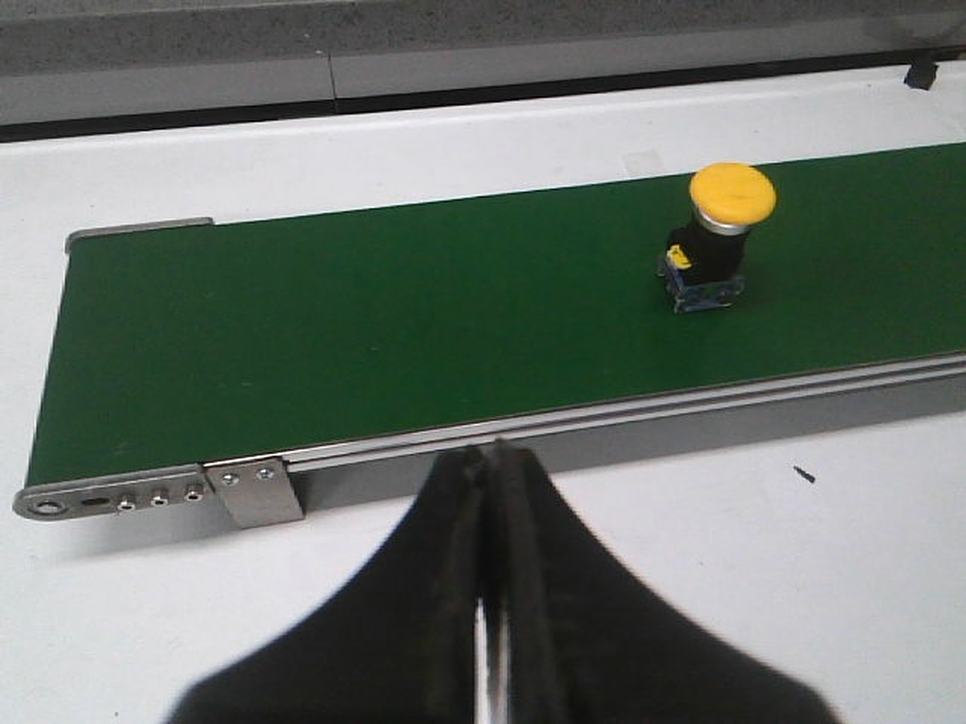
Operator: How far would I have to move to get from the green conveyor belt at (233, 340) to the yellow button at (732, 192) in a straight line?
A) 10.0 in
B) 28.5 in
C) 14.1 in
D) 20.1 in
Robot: A
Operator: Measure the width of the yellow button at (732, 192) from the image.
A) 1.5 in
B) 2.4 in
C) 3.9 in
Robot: A
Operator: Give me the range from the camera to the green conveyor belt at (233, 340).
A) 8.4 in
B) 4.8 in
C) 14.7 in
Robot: C
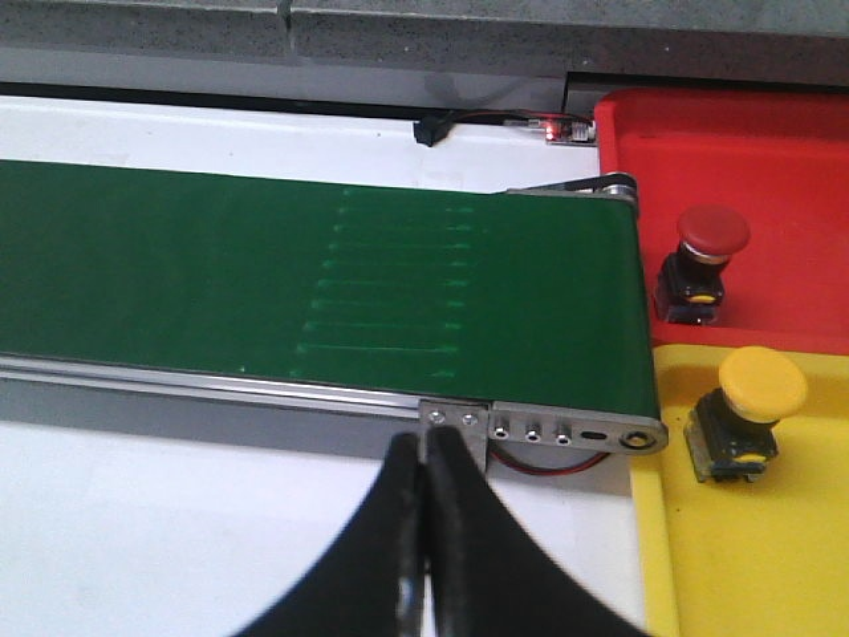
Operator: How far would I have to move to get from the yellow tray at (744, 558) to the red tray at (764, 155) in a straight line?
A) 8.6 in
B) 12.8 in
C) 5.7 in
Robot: B
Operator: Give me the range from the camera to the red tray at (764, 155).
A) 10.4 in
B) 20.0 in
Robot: B
